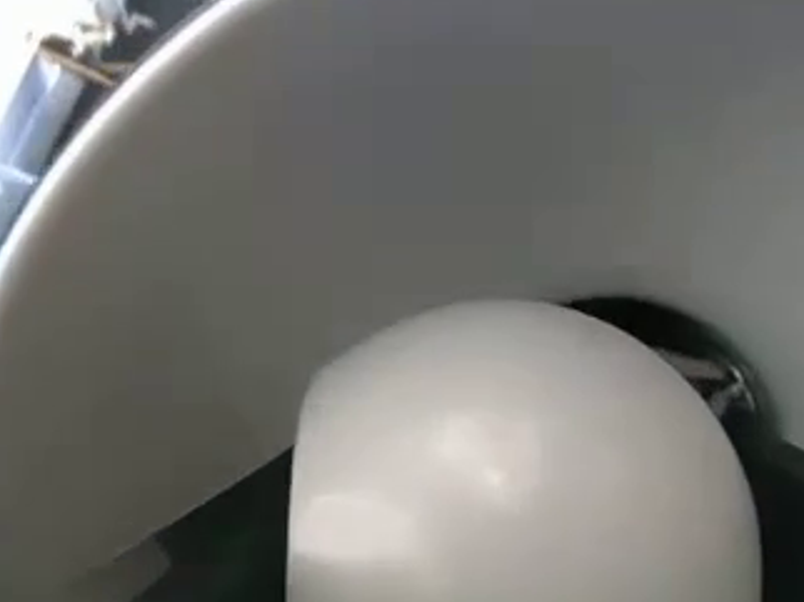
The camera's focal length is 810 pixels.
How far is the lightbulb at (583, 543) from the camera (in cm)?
8.5
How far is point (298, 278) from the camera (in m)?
0.122
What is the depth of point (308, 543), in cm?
7.8
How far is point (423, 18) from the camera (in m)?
0.098
